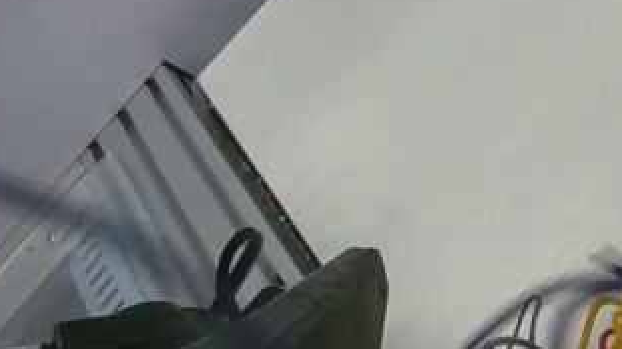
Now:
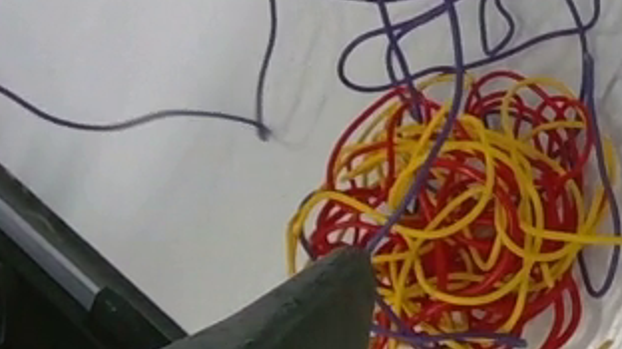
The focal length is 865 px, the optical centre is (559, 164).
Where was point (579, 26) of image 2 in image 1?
out of view
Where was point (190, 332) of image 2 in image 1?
out of view
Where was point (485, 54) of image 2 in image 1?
out of view
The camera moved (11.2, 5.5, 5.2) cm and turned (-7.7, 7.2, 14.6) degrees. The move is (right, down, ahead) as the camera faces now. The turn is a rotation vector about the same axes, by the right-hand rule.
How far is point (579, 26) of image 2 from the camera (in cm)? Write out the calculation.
In image 1: out of view, so can't triangulate
Estimated depth: about 28.2 cm
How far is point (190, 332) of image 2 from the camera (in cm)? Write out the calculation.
In image 1: out of view, so can't triangulate
Estimated depth: about 32.8 cm
